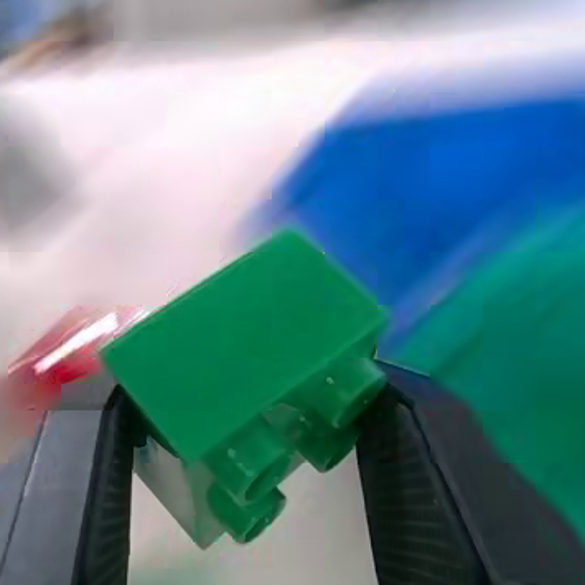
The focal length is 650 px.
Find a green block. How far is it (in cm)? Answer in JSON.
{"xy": [249, 376], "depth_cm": 8.2}
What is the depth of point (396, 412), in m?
0.08
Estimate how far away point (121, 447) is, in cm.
8.3
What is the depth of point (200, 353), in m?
0.08
